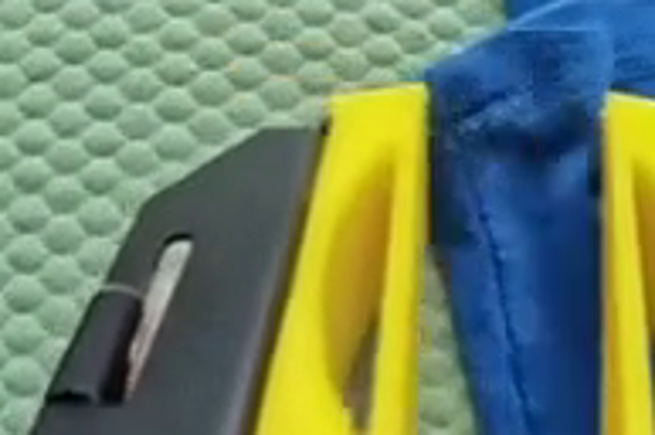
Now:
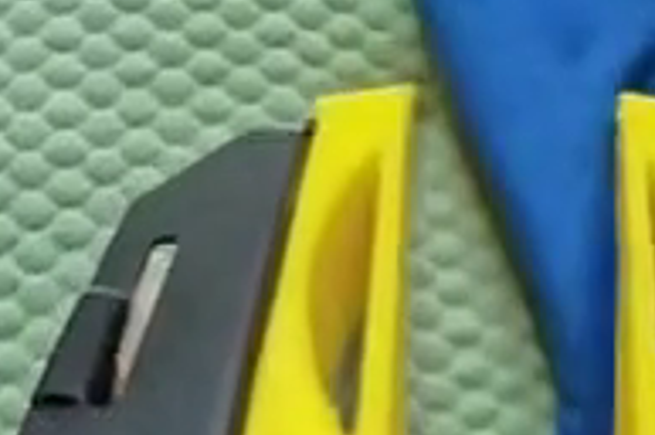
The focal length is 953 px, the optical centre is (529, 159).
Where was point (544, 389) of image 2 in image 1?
out of view
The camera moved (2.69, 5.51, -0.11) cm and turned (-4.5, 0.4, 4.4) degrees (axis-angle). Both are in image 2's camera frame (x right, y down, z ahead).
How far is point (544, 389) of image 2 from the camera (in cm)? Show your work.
In image 1: out of view, so can't triangulate
Estimated depth ≈ 16.3 cm
